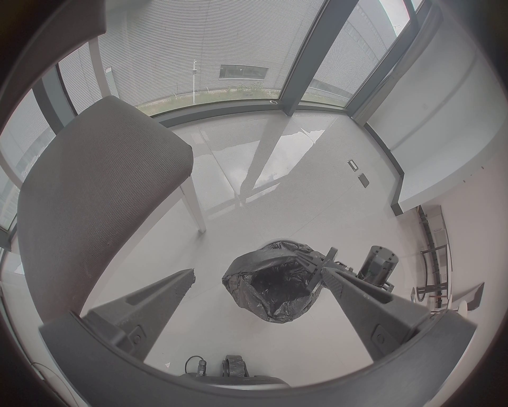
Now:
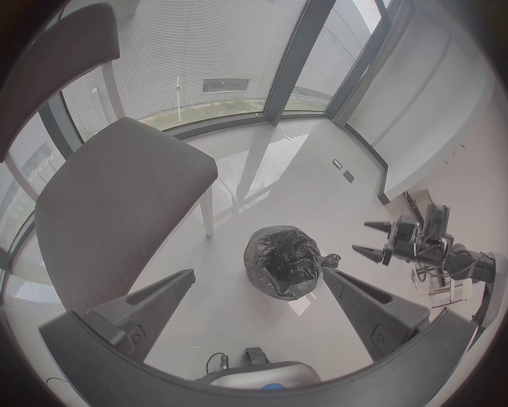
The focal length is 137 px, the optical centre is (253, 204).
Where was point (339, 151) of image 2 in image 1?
[356, 152]
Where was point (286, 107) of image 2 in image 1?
[304, 99]
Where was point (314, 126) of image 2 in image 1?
[332, 122]
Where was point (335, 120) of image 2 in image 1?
[354, 118]
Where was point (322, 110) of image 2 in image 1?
[341, 105]
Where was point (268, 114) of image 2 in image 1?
[283, 102]
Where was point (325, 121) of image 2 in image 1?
[344, 118]
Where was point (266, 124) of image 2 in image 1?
[280, 113]
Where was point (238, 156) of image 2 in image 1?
[248, 146]
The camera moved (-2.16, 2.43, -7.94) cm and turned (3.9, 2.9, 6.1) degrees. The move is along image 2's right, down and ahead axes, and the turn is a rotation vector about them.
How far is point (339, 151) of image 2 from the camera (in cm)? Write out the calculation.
Same point in image 1: (356, 152)
Lens distortion: too large to triangulate
Depth by eye ≈ 139.4 cm
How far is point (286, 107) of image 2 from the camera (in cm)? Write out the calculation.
Same point in image 1: (304, 99)
Lens distortion: too large to triangulate
Depth by eye ≈ 131.4 cm
